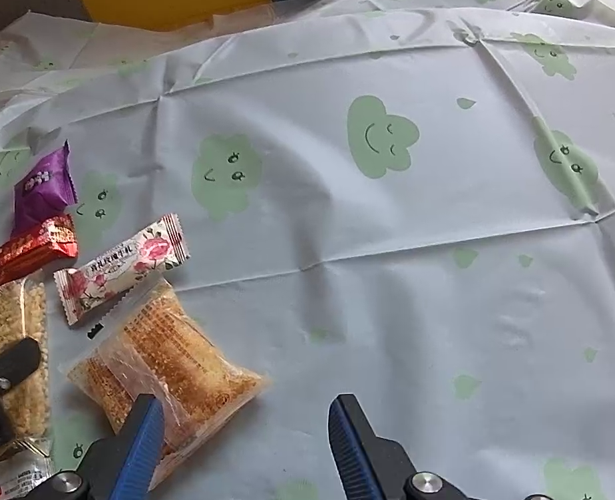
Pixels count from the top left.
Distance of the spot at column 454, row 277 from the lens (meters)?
Around 0.192 meters.

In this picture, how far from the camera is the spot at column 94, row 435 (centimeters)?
Around 16.9 centimeters.

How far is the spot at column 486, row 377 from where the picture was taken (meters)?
Around 0.166 meters.

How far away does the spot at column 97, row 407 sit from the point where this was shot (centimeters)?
Around 17.6 centimeters.

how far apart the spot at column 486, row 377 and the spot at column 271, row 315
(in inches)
Around 4.2 inches.

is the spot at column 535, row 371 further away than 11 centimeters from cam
Yes.

